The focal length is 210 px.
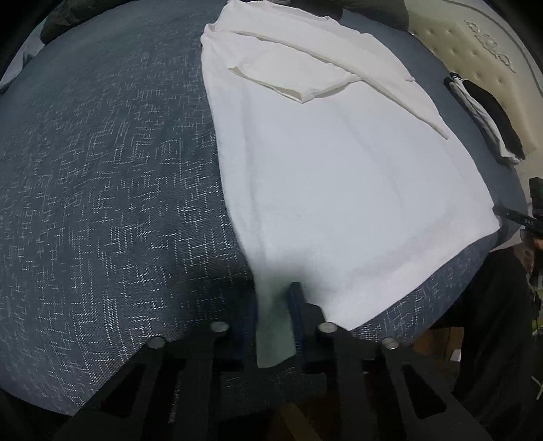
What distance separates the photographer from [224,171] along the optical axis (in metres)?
0.147

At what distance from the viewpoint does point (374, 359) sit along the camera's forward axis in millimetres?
63

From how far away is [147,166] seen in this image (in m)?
0.134

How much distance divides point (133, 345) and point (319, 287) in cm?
12.9

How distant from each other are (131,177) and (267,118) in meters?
0.126

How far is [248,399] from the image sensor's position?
3.95 inches

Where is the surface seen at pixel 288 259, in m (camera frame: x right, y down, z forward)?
(0.011, 0.018, 0.137)

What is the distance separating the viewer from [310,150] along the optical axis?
0.171 metres

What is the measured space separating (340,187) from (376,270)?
74 millimetres

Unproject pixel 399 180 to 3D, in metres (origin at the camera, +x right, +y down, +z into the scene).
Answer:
(0.133, -0.052, 0.186)

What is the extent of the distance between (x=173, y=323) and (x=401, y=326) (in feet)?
0.554

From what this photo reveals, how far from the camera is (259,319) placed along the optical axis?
0.396 feet

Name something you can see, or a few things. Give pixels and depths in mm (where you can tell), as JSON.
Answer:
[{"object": "blue patterned bedspread", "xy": [101, 189], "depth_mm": 119}, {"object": "cream headboard", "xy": [475, 44]}, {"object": "white T-shirt", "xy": [339, 163], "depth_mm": 174}]

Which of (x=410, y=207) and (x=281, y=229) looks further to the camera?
(x=410, y=207)

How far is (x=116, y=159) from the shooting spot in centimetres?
12.8

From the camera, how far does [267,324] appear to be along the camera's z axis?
121 millimetres

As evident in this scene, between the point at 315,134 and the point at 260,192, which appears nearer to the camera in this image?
the point at 260,192

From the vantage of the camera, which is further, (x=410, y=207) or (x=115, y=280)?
(x=410, y=207)
